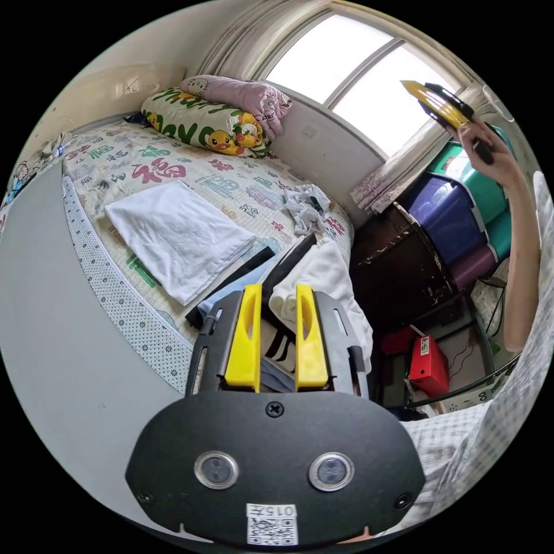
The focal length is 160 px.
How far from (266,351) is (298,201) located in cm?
92.0

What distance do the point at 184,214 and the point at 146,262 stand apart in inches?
8.22

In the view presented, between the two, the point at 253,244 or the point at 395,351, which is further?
the point at 395,351

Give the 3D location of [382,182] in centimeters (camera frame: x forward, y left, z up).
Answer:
(115.5, -96.2, 93.1)

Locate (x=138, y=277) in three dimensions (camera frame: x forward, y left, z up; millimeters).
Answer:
(345, 384, 13)

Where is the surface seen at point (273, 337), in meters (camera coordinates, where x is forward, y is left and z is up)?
(0.341, 0.012, -0.119)

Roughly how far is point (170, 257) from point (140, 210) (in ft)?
0.712

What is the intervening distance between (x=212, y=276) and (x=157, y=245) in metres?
0.201

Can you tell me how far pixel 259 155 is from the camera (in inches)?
50.16

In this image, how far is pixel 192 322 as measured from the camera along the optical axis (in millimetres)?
370

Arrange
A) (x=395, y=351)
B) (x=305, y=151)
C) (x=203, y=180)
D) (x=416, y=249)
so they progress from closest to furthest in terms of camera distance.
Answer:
1. (x=203, y=180)
2. (x=416, y=249)
3. (x=395, y=351)
4. (x=305, y=151)

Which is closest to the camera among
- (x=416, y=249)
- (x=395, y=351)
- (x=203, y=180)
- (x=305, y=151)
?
(x=203, y=180)

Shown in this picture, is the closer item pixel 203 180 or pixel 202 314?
pixel 202 314

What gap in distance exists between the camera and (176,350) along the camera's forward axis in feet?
1.039

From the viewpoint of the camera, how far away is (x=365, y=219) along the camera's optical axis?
1614mm

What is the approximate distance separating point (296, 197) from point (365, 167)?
1042 millimetres

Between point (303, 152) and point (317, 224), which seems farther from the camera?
point (303, 152)

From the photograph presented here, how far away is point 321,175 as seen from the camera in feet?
4.970

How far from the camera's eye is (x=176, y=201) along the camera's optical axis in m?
0.490

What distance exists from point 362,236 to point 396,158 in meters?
0.874

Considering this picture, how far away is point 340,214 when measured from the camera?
1.435m

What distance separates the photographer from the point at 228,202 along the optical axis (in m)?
0.681

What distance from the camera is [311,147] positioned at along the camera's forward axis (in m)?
1.348
